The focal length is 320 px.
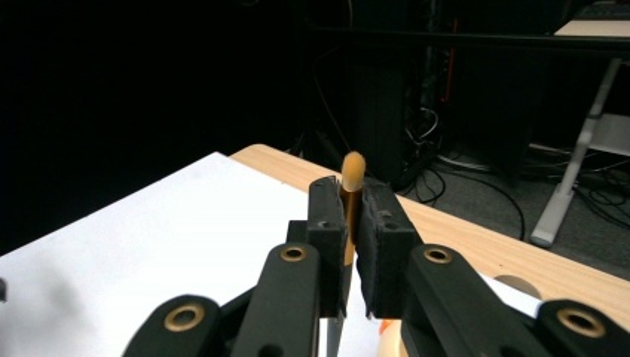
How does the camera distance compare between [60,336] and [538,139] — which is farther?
[538,139]

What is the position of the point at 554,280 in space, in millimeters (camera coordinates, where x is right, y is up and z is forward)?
(263, -110, 349)

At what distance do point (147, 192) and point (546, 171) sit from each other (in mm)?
1756

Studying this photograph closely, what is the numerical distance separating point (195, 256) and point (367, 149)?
1.213 meters

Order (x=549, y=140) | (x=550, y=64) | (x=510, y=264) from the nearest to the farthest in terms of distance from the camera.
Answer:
(x=510, y=264) < (x=550, y=64) < (x=549, y=140)

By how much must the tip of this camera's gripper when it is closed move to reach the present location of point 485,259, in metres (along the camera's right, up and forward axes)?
(0.196, -0.087, 0.272)

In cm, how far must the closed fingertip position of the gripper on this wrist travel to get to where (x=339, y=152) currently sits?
146.7

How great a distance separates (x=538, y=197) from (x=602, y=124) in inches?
15.49

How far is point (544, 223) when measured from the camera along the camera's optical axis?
1269mm

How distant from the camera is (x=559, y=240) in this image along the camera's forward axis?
126.6cm

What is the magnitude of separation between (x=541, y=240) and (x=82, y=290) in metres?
1.429

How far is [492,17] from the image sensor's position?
4.288 feet

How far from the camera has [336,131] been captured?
151.9 centimetres

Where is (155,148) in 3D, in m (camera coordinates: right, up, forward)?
(-0.492, 0.098, 0.997)

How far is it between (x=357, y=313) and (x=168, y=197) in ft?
1.210

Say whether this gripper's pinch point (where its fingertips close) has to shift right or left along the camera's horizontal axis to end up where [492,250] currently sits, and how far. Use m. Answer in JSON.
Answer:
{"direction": "right", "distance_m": 0.211}

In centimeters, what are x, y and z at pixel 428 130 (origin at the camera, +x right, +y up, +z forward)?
(57.1, 24.7, 160.3)

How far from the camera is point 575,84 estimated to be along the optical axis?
4.366 ft

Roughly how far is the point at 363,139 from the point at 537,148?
958 millimetres

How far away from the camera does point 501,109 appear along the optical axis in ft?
4.514

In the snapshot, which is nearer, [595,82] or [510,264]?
[510,264]

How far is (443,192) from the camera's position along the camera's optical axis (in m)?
1.588

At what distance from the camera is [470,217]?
56.18 inches

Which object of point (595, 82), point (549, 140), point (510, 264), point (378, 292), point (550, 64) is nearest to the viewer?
point (378, 292)

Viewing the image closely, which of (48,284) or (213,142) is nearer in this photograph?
(48,284)

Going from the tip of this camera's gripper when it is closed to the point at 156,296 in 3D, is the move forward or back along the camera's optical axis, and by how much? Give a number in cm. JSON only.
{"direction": "forward", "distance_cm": 25.3}

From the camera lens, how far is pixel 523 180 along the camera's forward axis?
1.591m
